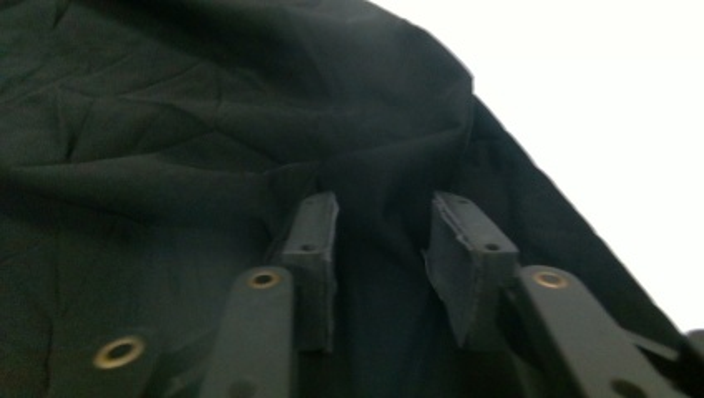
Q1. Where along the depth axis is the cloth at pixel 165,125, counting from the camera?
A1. 14.6cm

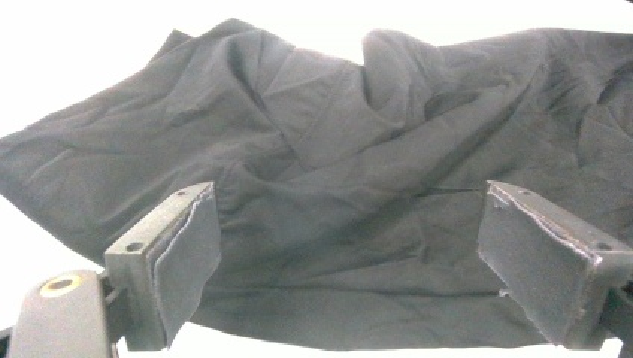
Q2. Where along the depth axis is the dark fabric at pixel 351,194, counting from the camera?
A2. 16.7cm

